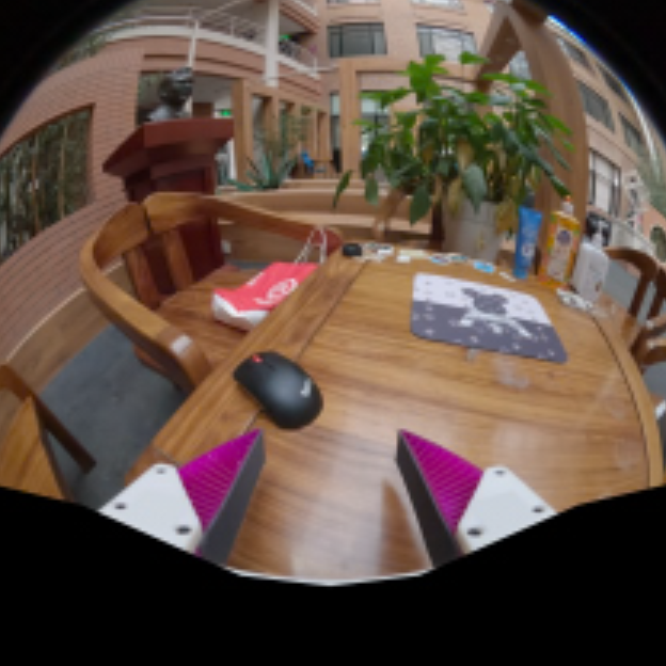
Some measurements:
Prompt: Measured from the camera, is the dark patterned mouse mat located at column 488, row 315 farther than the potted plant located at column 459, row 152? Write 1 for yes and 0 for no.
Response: 0

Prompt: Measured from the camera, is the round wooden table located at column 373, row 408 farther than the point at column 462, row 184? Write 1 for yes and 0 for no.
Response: 0

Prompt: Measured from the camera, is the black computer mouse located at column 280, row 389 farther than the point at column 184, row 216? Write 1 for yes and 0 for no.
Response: 0

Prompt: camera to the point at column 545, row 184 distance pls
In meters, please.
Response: 1.121 meters

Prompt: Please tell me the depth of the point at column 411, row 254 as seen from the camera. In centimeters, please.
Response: 59.2 centimeters

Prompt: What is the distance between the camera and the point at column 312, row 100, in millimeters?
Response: 5248 millimeters

